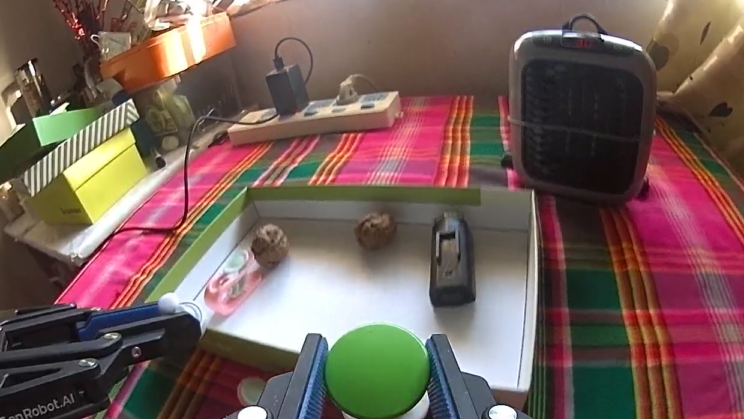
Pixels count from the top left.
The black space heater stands 13.1 centimetres high.
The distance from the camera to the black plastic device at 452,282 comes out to 20.5 centimetres.
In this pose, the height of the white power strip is 2.8 centimetres.
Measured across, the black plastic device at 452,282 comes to 2.5 centimetres.
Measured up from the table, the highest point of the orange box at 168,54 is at 19.3 centimetres.
